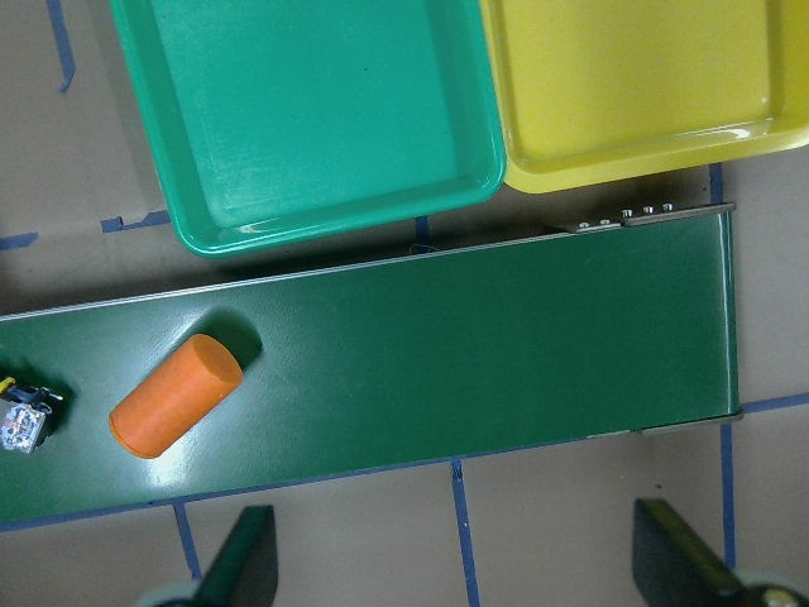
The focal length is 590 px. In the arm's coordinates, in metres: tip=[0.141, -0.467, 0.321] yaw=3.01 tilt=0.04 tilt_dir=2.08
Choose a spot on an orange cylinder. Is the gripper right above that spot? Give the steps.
Orange cylinder: pixel (200, 373)
Spot straight below the gripper: (417, 335)
Offset right in the picture: about -0.142 m
Offset up in the picture: about -0.016 m
Picture right, in the arm's axes = (cos(yaw), sin(yaw)) = (cos(3.01), sin(3.01)) = (-0.991, 0.131)
Picture up, in the arm's axes = (-sin(yaw), cos(yaw)) = (-0.131, -0.991)
Move = offset right * picture right + offset up * picture up = -0.142 * (-0.991, 0.131) + (-0.016) * (-0.131, -0.991) = (0.143, -0.003) m
Target = tip + move = (0.141, -0.467) + (0.143, -0.003) = (0.284, -0.470) m
Distance to move = sqrt(0.143^2 + (-0.003)^2) = 0.143 m
Lined up (within 0.02 m)? 0.143 >= 0.02, so no
